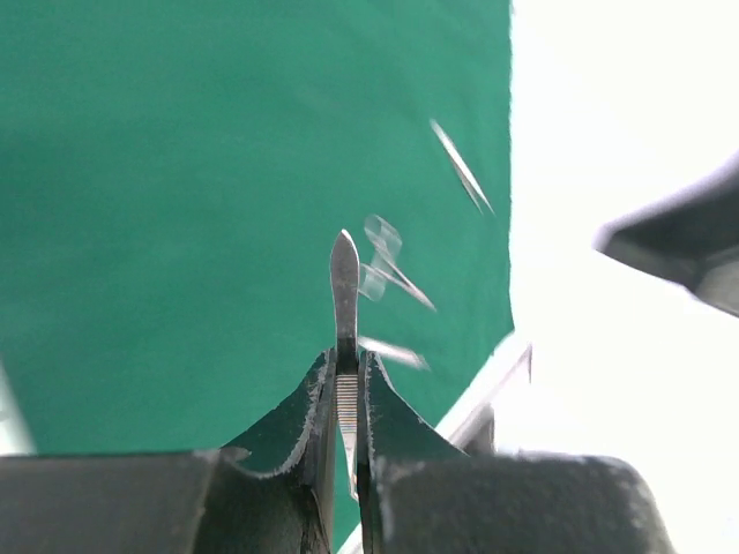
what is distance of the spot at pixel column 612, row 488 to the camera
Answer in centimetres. 3.3 cm.
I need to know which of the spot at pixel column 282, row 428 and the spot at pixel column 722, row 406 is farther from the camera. The spot at pixel column 722, row 406.
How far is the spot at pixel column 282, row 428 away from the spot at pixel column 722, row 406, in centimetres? 84.0 cm.
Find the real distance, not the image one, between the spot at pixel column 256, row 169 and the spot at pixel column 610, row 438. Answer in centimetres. 81.0 cm.
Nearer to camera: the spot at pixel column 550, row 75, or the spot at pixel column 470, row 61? The spot at pixel column 470, row 61.
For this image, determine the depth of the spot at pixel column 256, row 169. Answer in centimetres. 27.5 cm.
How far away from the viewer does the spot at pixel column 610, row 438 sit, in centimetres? 80.9 cm.
